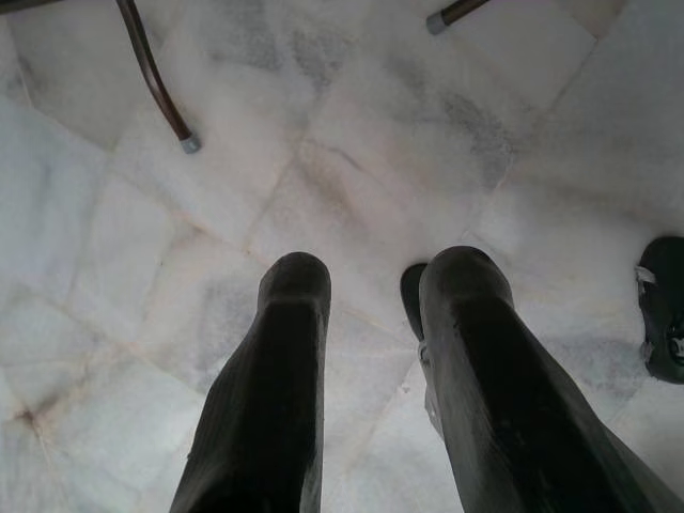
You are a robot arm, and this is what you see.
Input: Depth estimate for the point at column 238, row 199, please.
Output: Estimated at 24.7 in.
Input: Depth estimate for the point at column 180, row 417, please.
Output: Estimated at 26.7 in.
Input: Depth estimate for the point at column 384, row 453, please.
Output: Estimated at 24.7 in.
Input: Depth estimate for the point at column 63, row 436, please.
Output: Estimated at 28.4 in.
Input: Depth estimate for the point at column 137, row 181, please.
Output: Estimated at 25.7 in.
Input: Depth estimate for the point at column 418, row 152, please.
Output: Estimated at 22.9 in.
